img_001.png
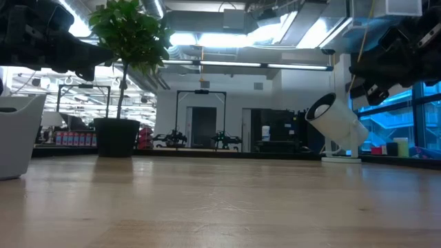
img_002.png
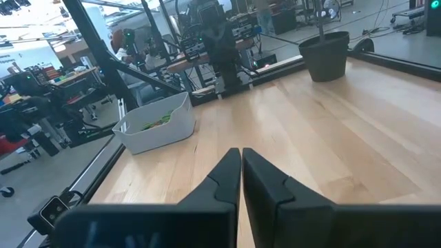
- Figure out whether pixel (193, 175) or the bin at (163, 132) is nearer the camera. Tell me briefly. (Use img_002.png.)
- Pixel (193, 175), I think.
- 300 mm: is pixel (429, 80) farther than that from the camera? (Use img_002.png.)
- Yes.
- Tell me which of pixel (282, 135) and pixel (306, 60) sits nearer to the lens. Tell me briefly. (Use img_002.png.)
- Pixel (282, 135).
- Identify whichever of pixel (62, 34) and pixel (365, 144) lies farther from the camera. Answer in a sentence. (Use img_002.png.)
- Pixel (62, 34) is the farther one.
